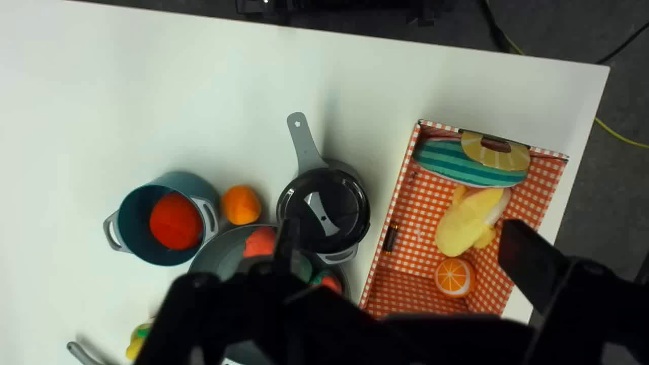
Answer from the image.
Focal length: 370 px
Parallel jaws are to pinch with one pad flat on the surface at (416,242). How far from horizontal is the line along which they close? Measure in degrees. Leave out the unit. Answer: 89
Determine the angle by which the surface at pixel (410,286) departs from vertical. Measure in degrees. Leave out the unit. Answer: 17
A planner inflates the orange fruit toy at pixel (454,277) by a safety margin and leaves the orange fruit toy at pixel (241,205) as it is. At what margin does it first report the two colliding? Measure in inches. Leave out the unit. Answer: 10.4
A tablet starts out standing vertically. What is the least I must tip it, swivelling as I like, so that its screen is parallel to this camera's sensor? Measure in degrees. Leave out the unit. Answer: 73
